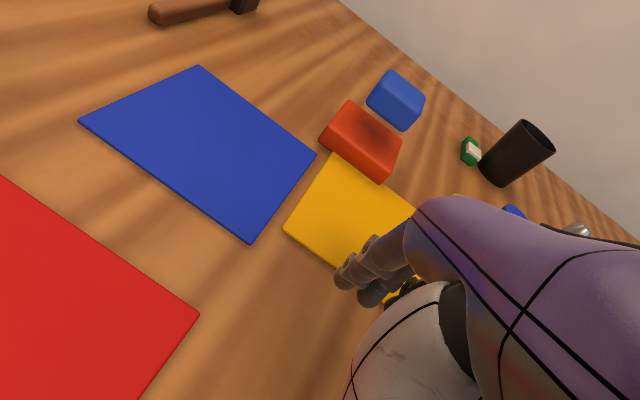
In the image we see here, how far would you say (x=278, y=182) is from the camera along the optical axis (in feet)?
1.027

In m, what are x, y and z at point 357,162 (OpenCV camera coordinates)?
(0.037, -0.037, 0.384)

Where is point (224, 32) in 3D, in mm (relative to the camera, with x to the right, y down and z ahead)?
(-106, -186, 427)

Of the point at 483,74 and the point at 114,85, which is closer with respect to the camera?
the point at 114,85

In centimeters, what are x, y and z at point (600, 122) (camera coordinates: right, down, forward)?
(56.7, -15.7, 77.7)

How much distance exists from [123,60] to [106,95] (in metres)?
0.050

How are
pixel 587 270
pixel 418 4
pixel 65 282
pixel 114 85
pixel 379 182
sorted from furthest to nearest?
pixel 418 4 > pixel 379 182 > pixel 114 85 > pixel 65 282 > pixel 587 270

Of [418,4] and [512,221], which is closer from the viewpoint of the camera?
[512,221]

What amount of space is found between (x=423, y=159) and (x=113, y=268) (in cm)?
39.0

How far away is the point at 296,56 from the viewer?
0.486 m

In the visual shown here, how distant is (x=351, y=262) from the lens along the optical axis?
0.192 m

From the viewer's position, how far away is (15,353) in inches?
6.29

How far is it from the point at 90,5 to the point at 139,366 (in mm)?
312

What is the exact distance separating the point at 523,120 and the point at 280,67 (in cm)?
35.5

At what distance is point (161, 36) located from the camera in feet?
1.181

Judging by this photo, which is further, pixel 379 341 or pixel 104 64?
pixel 104 64

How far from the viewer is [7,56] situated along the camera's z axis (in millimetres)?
255

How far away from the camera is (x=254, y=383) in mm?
208

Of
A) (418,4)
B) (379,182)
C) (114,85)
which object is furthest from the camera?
(418,4)

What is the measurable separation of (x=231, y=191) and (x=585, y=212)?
721 mm

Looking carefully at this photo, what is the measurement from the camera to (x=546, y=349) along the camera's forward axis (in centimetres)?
5.8

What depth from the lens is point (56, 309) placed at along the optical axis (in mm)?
177

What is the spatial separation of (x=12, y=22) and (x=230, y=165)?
183mm
